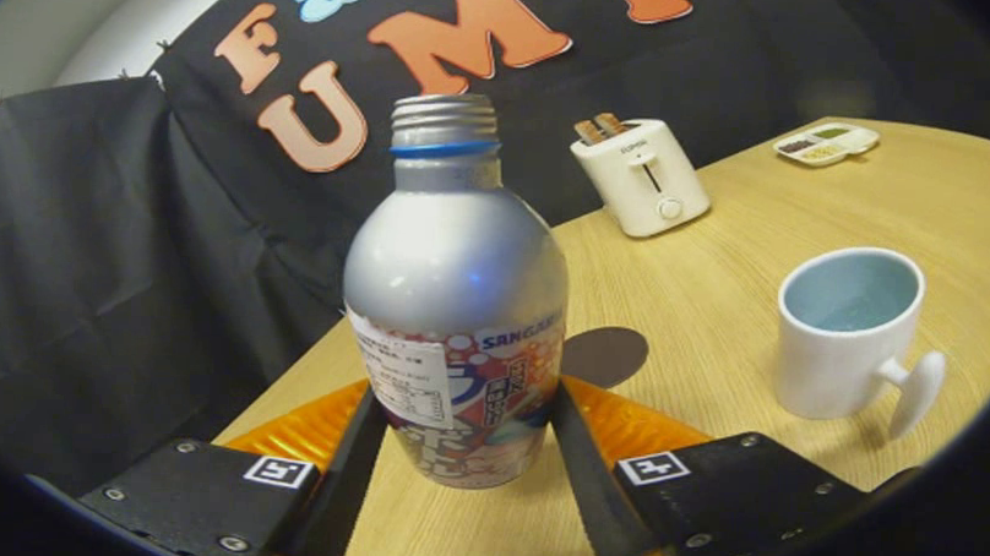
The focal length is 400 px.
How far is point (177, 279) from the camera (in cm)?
103.9
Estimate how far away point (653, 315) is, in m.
0.345
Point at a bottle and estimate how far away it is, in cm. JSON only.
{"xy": [458, 281], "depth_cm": 9.3}
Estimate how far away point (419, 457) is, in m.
0.127
